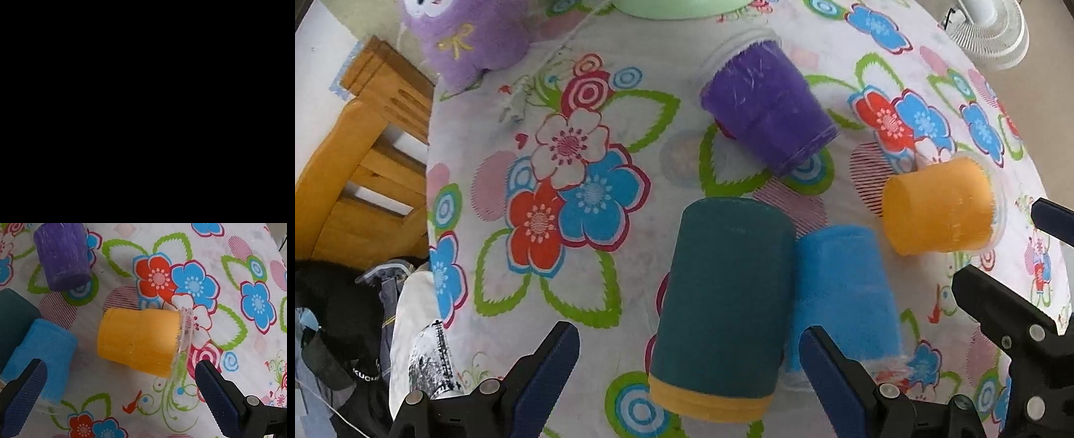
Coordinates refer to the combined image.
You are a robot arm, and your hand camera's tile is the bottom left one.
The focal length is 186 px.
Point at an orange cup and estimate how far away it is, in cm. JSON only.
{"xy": [140, 341], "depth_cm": 15.7}
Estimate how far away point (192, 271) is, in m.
0.25
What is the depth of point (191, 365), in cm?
20.7
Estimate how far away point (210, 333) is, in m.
0.22
